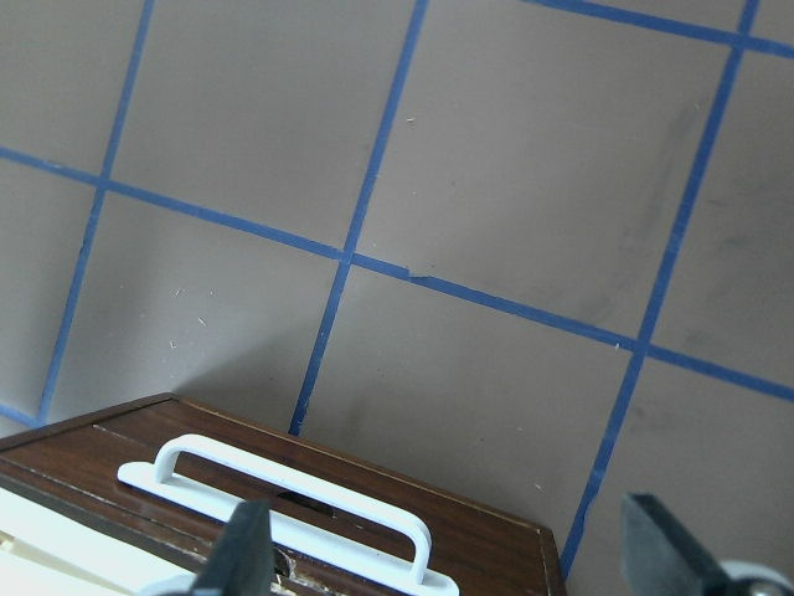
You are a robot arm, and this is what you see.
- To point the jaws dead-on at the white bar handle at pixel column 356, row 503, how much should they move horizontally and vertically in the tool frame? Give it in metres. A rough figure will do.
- Left: 0.04 m and down: 0.07 m.
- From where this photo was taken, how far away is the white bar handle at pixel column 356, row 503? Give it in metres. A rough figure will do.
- 0.32 m.
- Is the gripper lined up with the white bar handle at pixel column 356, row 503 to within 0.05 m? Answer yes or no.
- No.
